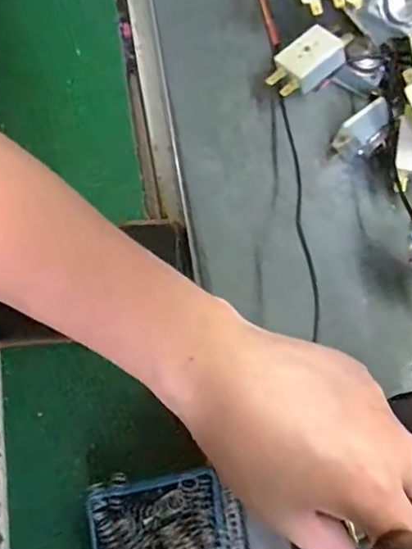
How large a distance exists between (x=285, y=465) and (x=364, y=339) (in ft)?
0.41

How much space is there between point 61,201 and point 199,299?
0.08 meters

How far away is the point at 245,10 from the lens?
1.267ft

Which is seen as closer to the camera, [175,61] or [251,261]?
[251,261]

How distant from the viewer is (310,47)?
1.125 ft

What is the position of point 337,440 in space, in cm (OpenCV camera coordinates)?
(5.3, 6.6, 21.1)

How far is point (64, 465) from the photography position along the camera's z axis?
0.33 m

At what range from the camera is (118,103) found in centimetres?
41.6

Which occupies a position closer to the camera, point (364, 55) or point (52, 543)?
point (52, 543)

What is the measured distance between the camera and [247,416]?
0.21m

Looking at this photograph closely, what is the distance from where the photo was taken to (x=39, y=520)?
12.59 inches

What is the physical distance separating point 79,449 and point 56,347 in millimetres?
64

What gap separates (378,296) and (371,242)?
0.04 metres

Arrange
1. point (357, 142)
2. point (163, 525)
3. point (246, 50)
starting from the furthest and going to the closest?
point (246, 50), point (357, 142), point (163, 525)

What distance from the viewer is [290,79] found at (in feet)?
1.14

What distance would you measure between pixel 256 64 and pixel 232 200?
10.5 cm

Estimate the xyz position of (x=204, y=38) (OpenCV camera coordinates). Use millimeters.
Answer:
(-1, -172, 387)

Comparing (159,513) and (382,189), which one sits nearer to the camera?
(159,513)

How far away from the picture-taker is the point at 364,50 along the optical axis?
353mm

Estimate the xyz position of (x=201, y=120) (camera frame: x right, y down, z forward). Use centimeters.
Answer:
(-0.2, -10.7, 36.8)

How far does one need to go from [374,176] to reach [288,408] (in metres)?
0.20

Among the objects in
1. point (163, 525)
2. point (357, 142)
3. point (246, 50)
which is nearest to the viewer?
point (163, 525)

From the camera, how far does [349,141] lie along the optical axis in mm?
338
